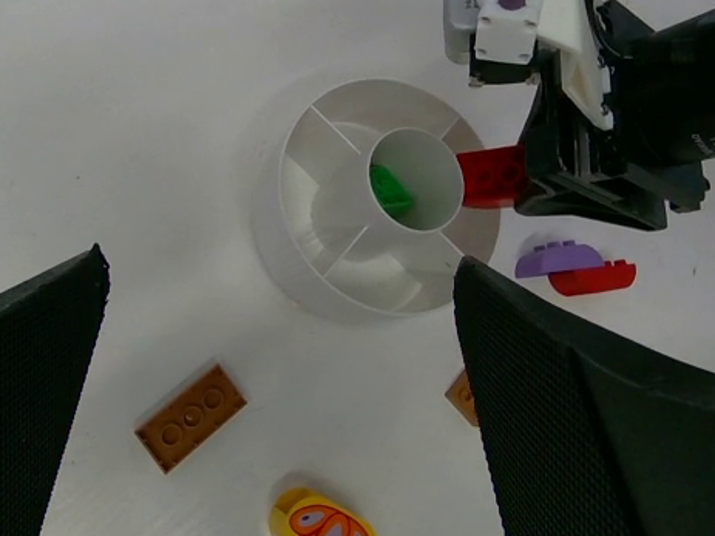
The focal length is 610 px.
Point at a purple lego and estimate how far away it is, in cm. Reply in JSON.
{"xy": [547, 258], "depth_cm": 46.4}
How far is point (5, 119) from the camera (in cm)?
39.4
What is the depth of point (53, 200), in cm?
39.0
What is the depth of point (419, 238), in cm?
34.2
